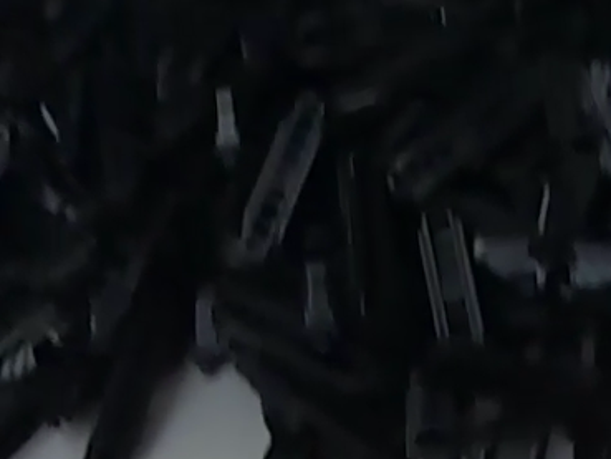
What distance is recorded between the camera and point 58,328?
40.3cm

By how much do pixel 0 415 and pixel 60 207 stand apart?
0.305 feet

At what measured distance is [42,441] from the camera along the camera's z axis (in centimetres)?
39.2

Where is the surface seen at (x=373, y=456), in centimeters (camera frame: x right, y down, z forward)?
(2.7, 8.9, 36.0)

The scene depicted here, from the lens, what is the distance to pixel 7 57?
0.409m

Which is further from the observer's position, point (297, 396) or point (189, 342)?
point (189, 342)

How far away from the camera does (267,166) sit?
401 mm

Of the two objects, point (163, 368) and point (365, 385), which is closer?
point (365, 385)

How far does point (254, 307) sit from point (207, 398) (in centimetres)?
5.4

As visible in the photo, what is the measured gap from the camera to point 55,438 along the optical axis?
15.45 inches

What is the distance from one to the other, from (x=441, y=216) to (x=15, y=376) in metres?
0.198

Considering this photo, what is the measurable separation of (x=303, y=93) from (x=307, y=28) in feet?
0.107

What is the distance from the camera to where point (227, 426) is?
402 millimetres

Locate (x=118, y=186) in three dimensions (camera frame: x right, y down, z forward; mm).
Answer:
(-81, -19, 401)

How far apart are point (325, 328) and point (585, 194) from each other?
0.127 meters

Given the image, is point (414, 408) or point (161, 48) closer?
point (414, 408)

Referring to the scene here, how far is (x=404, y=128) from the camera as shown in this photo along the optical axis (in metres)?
0.405

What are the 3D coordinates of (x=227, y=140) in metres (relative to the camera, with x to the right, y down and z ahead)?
(-0.034, -0.039, 0.408)

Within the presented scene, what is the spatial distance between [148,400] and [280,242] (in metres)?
0.090

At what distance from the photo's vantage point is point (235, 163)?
0.405 m

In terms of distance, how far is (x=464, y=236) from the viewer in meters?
0.400
